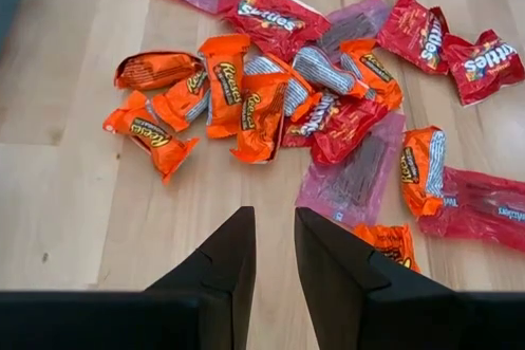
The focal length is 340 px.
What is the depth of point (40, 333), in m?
0.04
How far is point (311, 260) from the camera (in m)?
0.09
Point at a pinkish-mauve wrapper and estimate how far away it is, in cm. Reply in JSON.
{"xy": [320, 197], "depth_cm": 26.2}
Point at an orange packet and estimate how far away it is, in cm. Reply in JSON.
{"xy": [132, 121], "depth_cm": 25.0}
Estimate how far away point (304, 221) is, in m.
0.09
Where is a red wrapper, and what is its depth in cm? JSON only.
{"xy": [486, 66], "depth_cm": 30.7}
